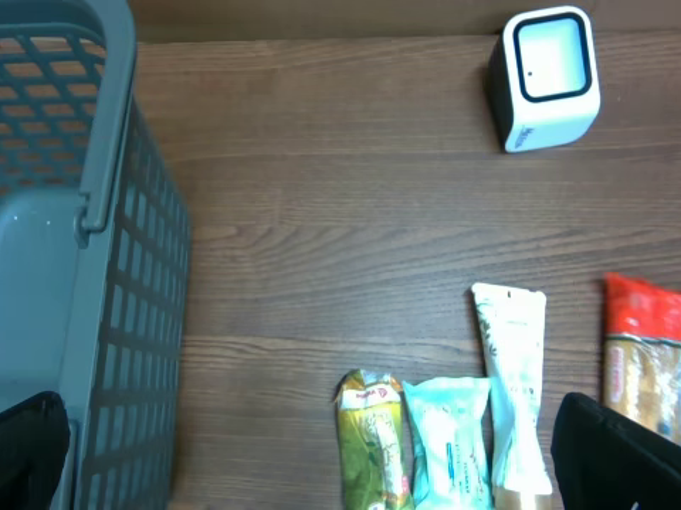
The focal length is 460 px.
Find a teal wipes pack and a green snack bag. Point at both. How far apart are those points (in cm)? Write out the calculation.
Teal wipes pack: pixel (447, 401), depth ≈ 42.8 cm
Green snack bag: pixel (368, 398), depth ≈ 42.0 cm
Difference in the image plane ≈ 7.6 cm
Depth difference = 42.8 − 42.0 = 0.8 cm
Straight-line distance = √(difference in the image plane² + depth difference²) = √(7.6² + 0.8²) = 7.6 cm
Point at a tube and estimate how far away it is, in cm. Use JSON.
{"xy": [510, 306], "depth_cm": 45.3}
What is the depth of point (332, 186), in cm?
52.6
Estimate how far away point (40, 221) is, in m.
0.509
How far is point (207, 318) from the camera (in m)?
0.493
